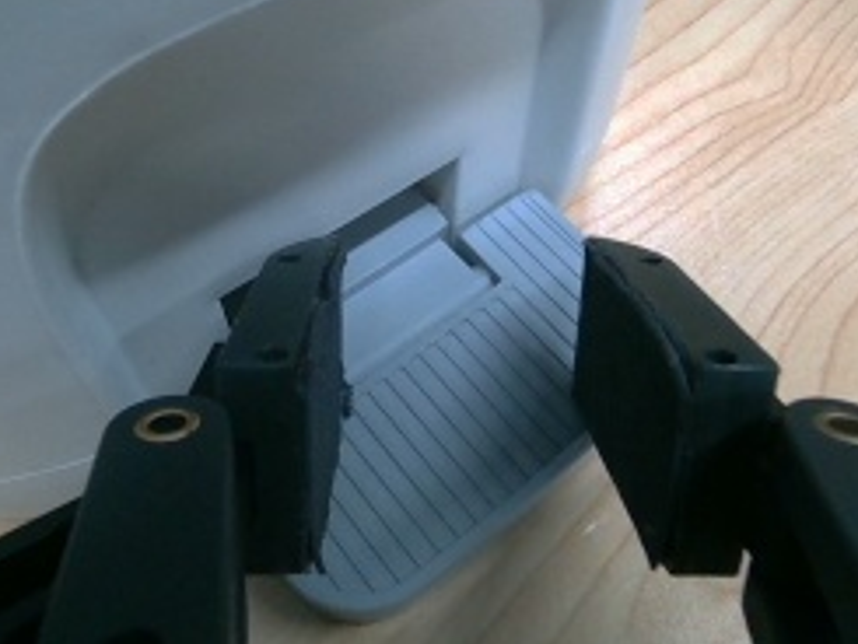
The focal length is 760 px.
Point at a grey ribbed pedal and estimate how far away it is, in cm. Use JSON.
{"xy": [464, 432], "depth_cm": 9.8}
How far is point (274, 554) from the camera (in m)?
0.074
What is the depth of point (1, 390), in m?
0.078
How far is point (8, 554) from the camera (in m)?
0.062
